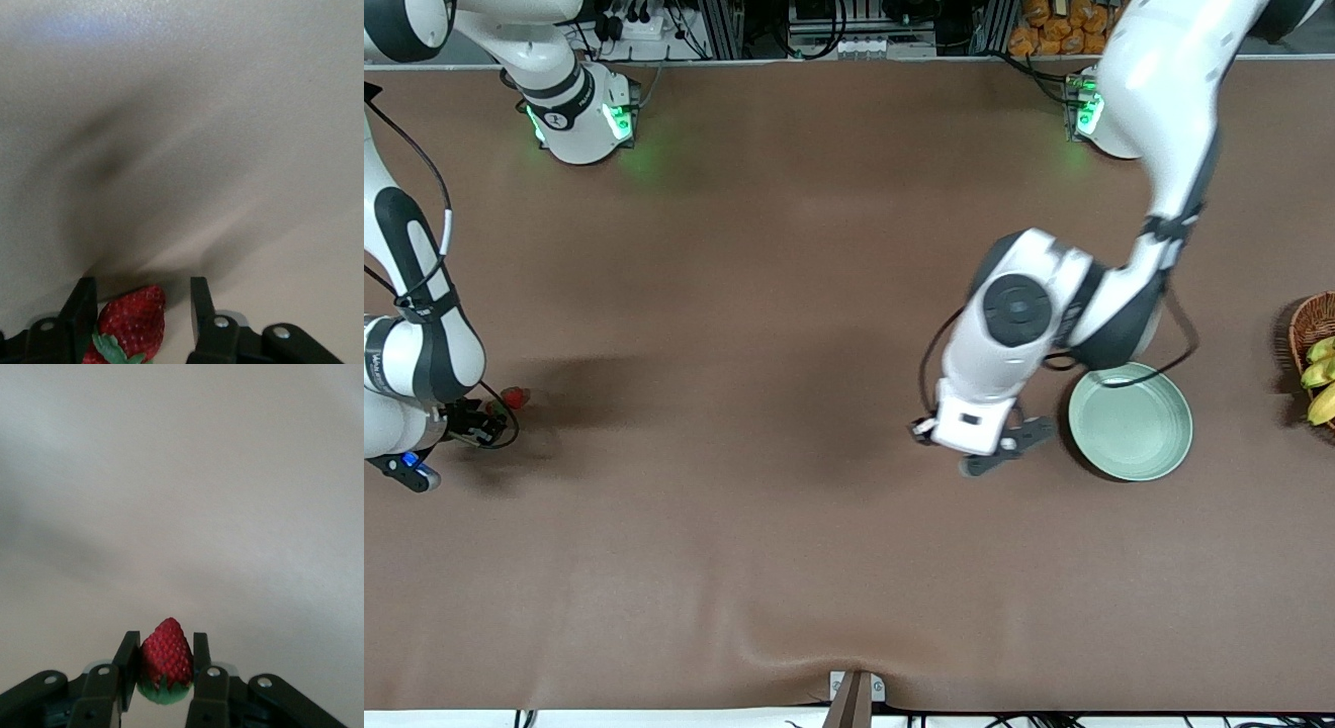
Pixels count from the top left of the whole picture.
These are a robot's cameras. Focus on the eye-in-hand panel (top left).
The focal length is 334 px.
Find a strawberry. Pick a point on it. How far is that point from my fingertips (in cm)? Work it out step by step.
Where the fingertips would meet: at (143, 293), depth ≈ 16.4 cm
Strawberry: at (138, 321), depth ≈ 14.7 cm
Forward = object depth − fingertip depth = 14.7 − 16.4 = -1.7 cm
Right of the fingertips ≈ -0.1 cm
Down from the fingertips ≈ 0.7 cm
Straight-line distance = √(forward² + right² + down²) = √((-1.7)² + (-0.1)² + 0.7²) = 1.8 cm
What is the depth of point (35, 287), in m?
0.151
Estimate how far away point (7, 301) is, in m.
0.151
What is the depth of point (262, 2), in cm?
12.4
